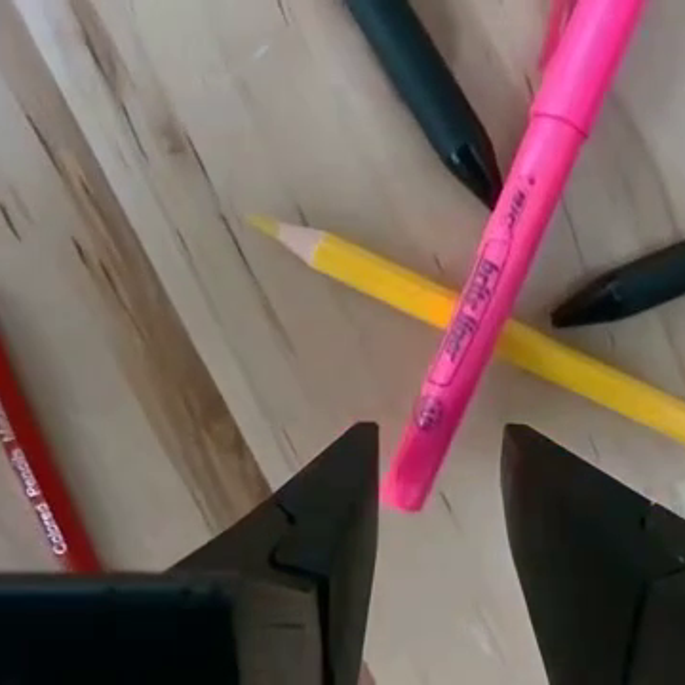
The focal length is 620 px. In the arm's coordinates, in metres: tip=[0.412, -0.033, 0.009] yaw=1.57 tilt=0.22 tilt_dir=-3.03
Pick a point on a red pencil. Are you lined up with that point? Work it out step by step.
Red pencil: pixel (8, 429)
Going straight down, the gripper lands at: (449, 446)
Gap right in the image ≈ -0.090 m
Gap up in the image ≈ 0.001 m
Image right, in the arm's axes = (cos(yaw), sin(yaw)) = (cos(1.57), sin(1.57)) = (0.001, 1.000)
Image up, in the arm's axes = (-sin(yaw), cos(yaw)) = (-1.000, 0.001)
Move = gap right × image right + gap up × image up = -0.090 × (0.001, 1.000) + 0.001 × (-1.000, 0.001) = (-0.001, -0.090) m
Target = tip + move = (0.412, -0.033) + (-0.001, -0.090) = (0.411, -0.123) m
Length of the move = √((-0.001)² + (-0.090)²) = 0.090 m
Lined up (within 0.02 m)? 0.090 ≥ 0.02, so no
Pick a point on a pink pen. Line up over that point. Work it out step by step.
Pink pen: pixel (514, 227)
Going straight down, the gripper lands at: (449, 446)
Gap right in the image ≈ 0.011 m
Gap up in the image ≈ 0.041 m
Image right, in the arm's axes = (cos(yaw), sin(yaw)) = (cos(1.57), sin(1.57)) = (0.001, 1.000)
Image up, in the arm's axes = (-sin(yaw), cos(yaw)) = (-1.000, 0.001)
Move = gap right × image right + gap up × image up = 0.011 × (0.001, 1.000) + 0.041 × (-1.000, 0.001) = (-0.041, 0.011) m
Target = tip + move = (0.412, -0.033) + (-0.041, 0.011) = (0.371, -0.022) m
Length of the move = √((-0.041)² + 0.011²) = 0.042 m
Lined up to begin with (within 0.02 m)? 0.042 ≥ 0.02, so no
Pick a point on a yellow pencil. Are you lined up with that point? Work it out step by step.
Yellow pencil: pixel (640, 411)
Going straight down, the gripper lands at: (449, 446)
Gap right in the image ≈ 0.039 m
Gap up in the image ≈ 0.004 m
Image right, in the arm's axes = (cos(yaw), sin(yaw)) = (cos(1.57), sin(1.57)) = (0.001, 1.000)
Image up, in the arm's axes = (-sin(yaw), cos(yaw)) = (-1.000, 0.001)
Move = gap right × image right + gap up × image up = 0.039 × (0.001, 1.000) + 0.004 × (-1.000, 0.001) = (-0.004, 0.039) m
Target = tip + move = (0.412, -0.033) + (-0.004, 0.039) = (0.408, 0.006) m
Length of the move = √((-0.004)² + 0.039²) = 0.039 m
Lined up (within 0.02 m)? 0.039 ≥ 0.02, so no
